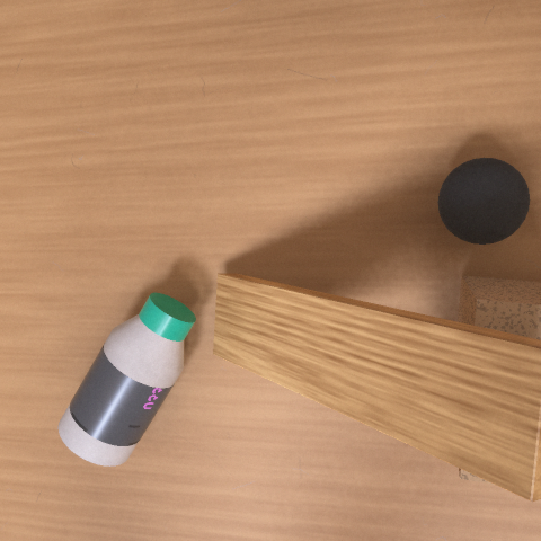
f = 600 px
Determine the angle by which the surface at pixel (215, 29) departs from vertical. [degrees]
about 90°
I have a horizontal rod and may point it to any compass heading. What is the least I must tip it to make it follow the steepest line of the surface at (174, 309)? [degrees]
about 90°
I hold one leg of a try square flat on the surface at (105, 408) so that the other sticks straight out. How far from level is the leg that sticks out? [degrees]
about 82°
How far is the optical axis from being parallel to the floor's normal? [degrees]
about 15°
